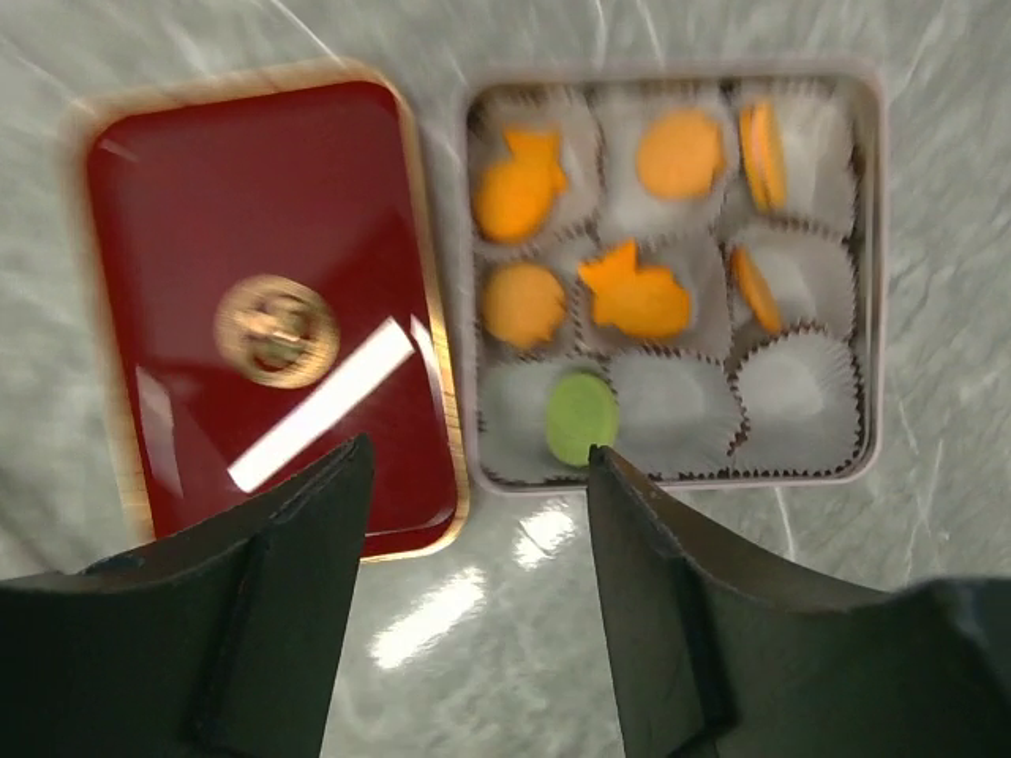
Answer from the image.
If I add a logo on one half, which half makes it overlap the red tray located at x=269, y=277, right or left?
A. right B. left
B. left
Turn this picture through a full turn: is the red tray located at x=269, y=277 then on the right or left of it?
A. left B. right
A. left
